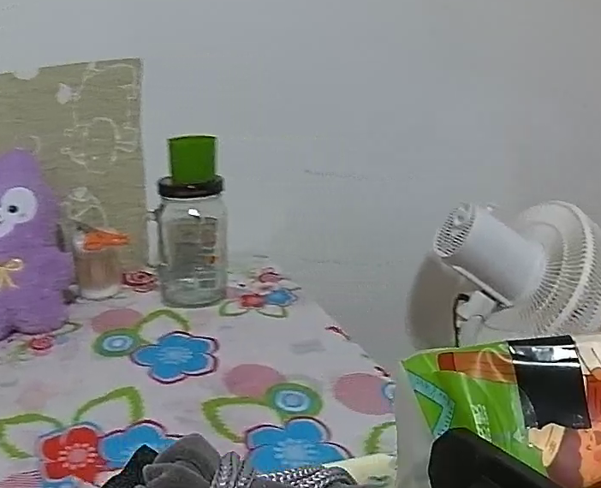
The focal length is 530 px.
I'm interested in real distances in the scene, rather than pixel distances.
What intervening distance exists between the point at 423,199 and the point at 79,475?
2.230 ft

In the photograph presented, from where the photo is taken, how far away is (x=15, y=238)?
0.499 meters

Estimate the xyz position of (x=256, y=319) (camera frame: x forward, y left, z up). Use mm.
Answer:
(558, 47, -81)

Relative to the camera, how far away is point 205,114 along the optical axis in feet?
2.181

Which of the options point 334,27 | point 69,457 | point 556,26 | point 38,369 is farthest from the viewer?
point 556,26

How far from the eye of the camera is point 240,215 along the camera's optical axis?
0.727 m

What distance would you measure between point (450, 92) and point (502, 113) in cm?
12.5

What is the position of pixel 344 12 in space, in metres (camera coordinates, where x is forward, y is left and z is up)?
(0.697, -0.068, 0.332)

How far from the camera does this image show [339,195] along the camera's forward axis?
783 mm

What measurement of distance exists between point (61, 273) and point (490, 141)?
0.709 meters

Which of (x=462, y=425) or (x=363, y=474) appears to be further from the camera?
(x=363, y=474)

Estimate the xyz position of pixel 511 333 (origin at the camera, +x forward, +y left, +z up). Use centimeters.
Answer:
(72.9, -31.3, -11.6)

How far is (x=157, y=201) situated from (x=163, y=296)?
0.502ft

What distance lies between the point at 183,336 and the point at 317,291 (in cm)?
33.7

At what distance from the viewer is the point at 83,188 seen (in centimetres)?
62.4

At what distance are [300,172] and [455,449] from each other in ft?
2.163

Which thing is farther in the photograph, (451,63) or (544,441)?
(451,63)

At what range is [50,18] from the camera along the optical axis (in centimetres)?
54.4

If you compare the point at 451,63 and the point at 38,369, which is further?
the point at 451,63

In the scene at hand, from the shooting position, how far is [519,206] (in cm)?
94.7

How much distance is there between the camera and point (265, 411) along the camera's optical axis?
40.6 cm

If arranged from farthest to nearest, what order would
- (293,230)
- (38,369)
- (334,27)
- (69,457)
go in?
(293,230) → (334,27) → (38,369) → (69,457)

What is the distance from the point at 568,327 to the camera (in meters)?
0.648
